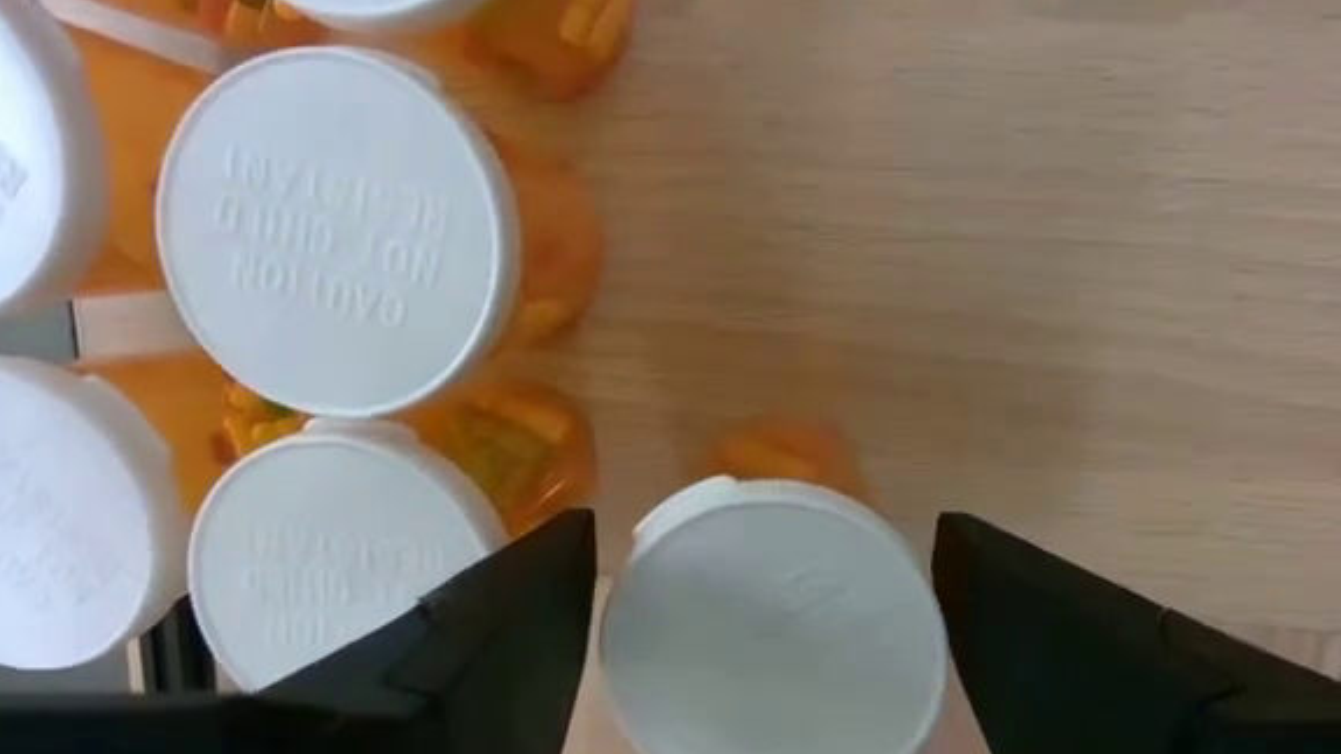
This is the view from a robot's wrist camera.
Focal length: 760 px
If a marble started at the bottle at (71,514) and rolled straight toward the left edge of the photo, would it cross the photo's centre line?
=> no
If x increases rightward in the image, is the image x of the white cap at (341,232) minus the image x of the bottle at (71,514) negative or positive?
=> positive
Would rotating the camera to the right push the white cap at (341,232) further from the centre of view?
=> yes
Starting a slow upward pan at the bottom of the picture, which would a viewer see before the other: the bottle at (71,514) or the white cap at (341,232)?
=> the bottle
